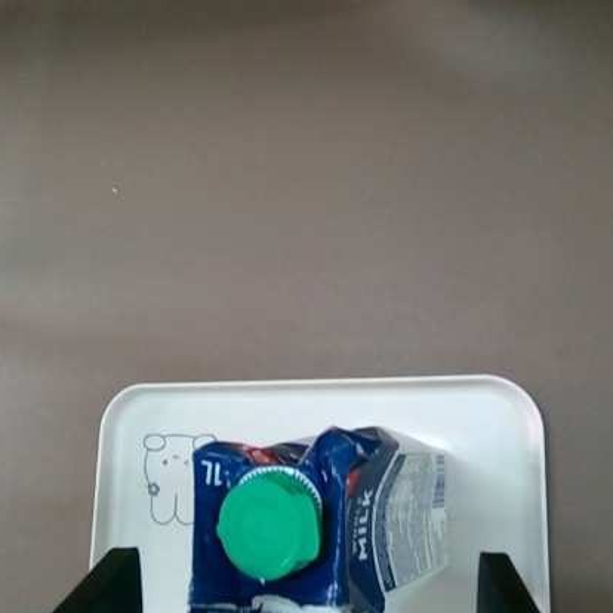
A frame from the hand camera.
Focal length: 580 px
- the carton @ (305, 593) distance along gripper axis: 0.5 cm
